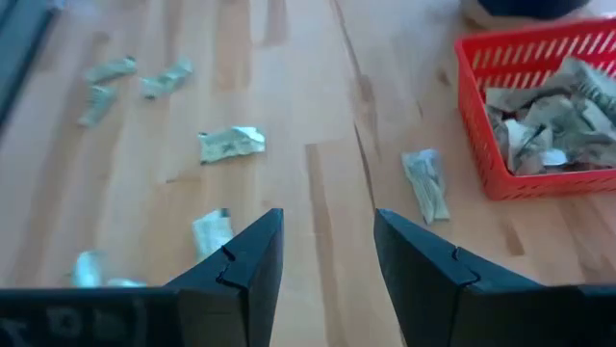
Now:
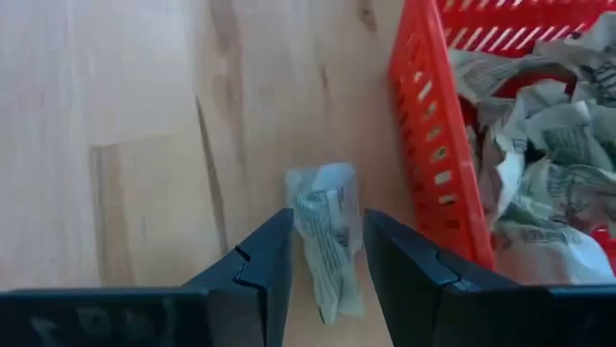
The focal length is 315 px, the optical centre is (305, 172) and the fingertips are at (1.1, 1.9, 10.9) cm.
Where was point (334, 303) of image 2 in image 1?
[432, 213]
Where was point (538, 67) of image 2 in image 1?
[548, 90]
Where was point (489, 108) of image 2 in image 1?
[520, 114]
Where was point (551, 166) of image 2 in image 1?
[549, 131]
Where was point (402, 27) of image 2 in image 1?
[458, 77]
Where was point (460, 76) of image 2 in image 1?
[502, 101]
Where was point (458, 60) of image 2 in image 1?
[499, 93]
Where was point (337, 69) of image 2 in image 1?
[428, 107]
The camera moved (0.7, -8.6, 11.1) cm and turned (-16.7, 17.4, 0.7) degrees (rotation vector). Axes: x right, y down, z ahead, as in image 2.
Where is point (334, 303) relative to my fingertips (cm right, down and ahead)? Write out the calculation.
Same point in image 1: (432, 213)
Lens distortion: small
With the camera's turn undone = (432, 213) rotated by (16.7, -17.4, -0.7) degrees = (330, 119)
Parallax in y = 119 - 303 = -184 px
Pixels from centre = 119 - 172 = -53 px
Depth = (focal length · move down - pixels from centre · move ahead) / parallax = (315 · (-8.6) - (-53) · 11.1) / (-184) = (-2709 - (-588.3)) / (-184) = -2120.7 / (-184) = 11.5 cm
Right of the camera = (x - centre x) · depth / focal length = (334 - 305) · 11.5 / 315 = 1.1 cm
Down from the camera = (y - centre y) · depth / focal length = (303 - 172) · 11.5 / 315 = 4.8 cm
From the fingertips = (right, down, depth) - fingertips = (1.1, 4.8, 11.5) - (1.1, 1.9, 10.9) = (0.0, 2.9, 0.6) cm
Between the fingers? no
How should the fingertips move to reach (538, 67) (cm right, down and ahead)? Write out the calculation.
Same point in image 1: (548, 90)
Lens distortion: small
With the camera's turn undone = (548, 90) rotated by (16.7, -17.4, -0.7) degrees = (438, 2)
Parallax in x = 438 - 538 = -100 px
Pixels from centre = 438 - 305 = 133 px
Depth = (focal length · move right - pixels from centre · move ahead) / parallax = (315 · 0.7 - 133 · 11.1) / (-100) = (220.5 - 1476.3) / (-100) = -1255.8 / (-100) = 12.6 cm
Right of the camera ≈ 9.5 cm
Down from the camera ≈ -4.2 cm
From the fingertips = (right, down, depth) - fingertips = (9.5, -4.2, 12.6) - (1.1, 1.9, 10.9) = (8.4, -6.1, 1.7) cm
Between the fingers? no
